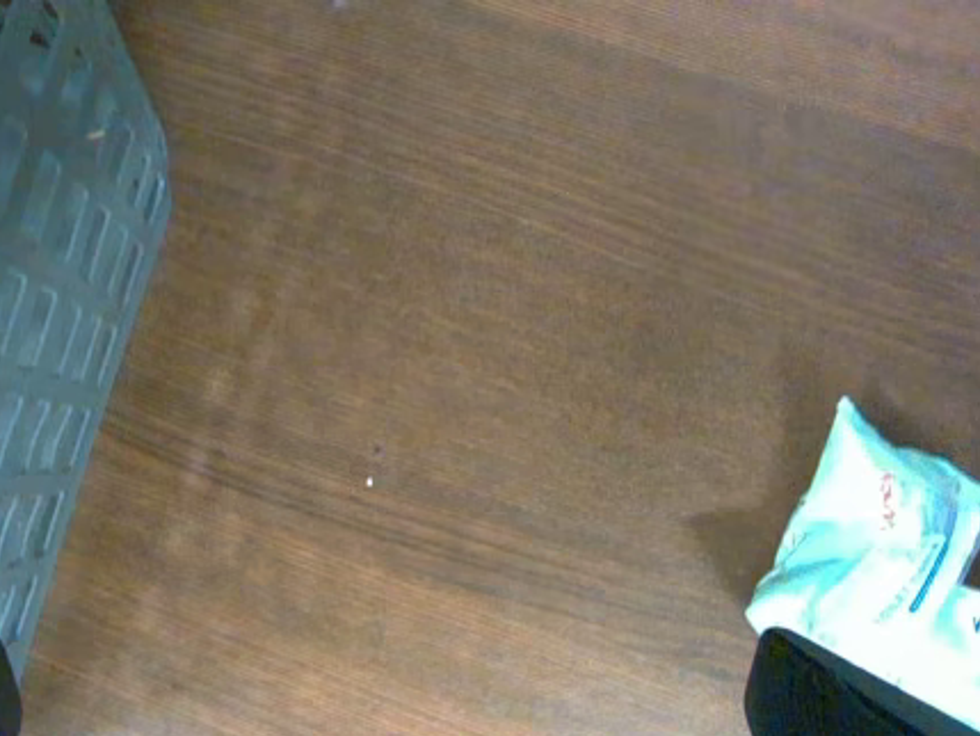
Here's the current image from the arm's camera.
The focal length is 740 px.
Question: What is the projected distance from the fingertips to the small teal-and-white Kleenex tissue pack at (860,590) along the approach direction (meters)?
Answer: 0.170 metres

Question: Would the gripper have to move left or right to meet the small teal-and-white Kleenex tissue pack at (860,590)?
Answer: right

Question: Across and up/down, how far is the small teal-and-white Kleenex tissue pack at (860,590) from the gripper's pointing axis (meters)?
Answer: right by 0.194 metres; down by 0.126 metres

